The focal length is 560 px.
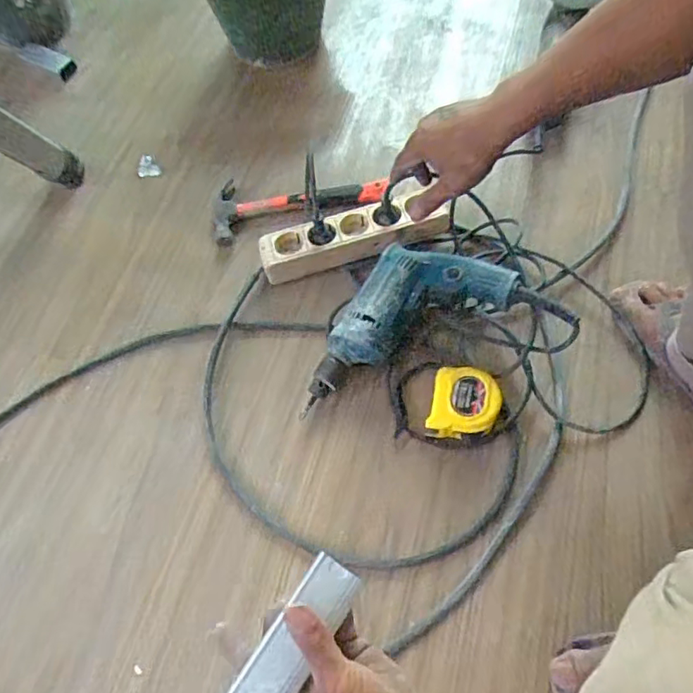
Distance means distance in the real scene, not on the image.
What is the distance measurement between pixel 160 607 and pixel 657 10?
0.707 m

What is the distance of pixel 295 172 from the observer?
808mm

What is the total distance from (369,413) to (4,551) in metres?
0.425

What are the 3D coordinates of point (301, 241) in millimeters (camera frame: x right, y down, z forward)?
(-58, -133, 714)

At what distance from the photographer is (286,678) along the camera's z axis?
15.39 inches

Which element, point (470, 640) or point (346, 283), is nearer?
point (470, 640)

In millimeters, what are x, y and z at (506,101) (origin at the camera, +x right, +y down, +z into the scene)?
(146, -224, 512)

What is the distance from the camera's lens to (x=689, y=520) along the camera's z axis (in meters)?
0.606

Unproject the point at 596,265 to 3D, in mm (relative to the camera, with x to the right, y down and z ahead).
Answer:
(318, -103, 713)

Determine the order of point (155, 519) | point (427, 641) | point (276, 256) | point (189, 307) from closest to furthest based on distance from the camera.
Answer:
point (427, 641) < point (155, 519) < point (276, 256) < point (189, 307)

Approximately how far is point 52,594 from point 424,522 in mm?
403

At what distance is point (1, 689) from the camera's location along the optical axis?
0.552m

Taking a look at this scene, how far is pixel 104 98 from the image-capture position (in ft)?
3.265

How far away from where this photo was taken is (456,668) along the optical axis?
0.548 meters

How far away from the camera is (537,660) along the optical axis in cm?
55.1

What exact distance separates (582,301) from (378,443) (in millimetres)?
311

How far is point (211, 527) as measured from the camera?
2.052 ft

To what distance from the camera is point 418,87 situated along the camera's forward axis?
0.886 meters

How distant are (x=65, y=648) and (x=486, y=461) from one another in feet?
1.582

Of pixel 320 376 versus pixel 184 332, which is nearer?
pixel 320 376

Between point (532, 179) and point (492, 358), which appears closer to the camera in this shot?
point (492, 358)

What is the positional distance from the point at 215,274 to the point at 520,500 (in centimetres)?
50.4

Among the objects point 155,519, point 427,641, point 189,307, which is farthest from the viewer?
point 189,307
